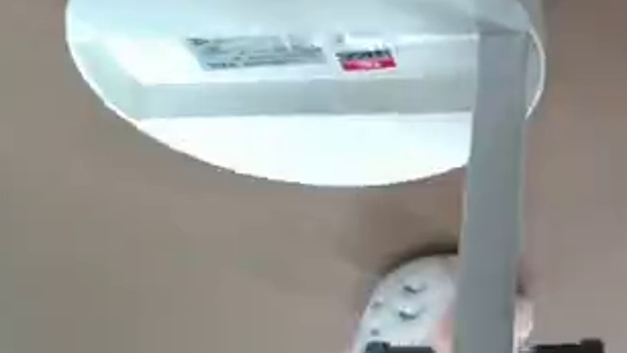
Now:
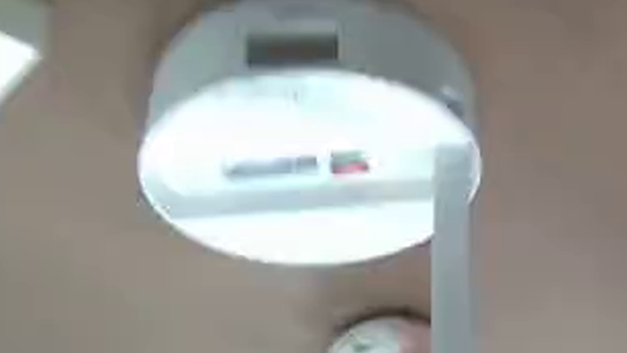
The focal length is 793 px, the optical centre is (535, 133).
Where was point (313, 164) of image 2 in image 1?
[316, 51]
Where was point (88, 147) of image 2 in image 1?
[49, 30]
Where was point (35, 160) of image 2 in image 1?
out of view
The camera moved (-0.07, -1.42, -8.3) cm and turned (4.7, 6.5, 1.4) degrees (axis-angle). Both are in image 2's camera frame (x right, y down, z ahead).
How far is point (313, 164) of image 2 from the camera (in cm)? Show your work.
In image 1: (316, 51)
Lens distortion: small
Corrected for the turn = (316, 51) rotated by (-4.7, -6.5, -1.4) degrees = (216, 121)
Parallax in x = 216 - 313 = -97 px
Pixels from centre = 216 - 535 = -319 px
Depth = (focal length * move right - pixels from centre * move ahead) / parallax = (793 * (-0.07) - (-319) * (-8.3)) / (-97) = (-55.51 - 2647.7) / (-97) = -2703.21 / (-97) = 27.9 cm
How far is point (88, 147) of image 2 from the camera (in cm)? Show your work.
In image 1: (49, 30)
Lens distortion: small
Corrected for the turn = (49, 30) rotated by (-4.7, -6.5, -1.4) degrees = (-82, 104)
Parallax in x = -82 - 88 = -170 px
Pixels from centre = -82 - 535 = -617 px
Depth = (focal length * move right - pixels from centre * move ahead) / parallax = (793 * (-0.07) - (-617) * (-8.3)) / (-170) = (-55.51 - 5121.1) / (-170) = -5176.61 / (-170) = 30.5 cm
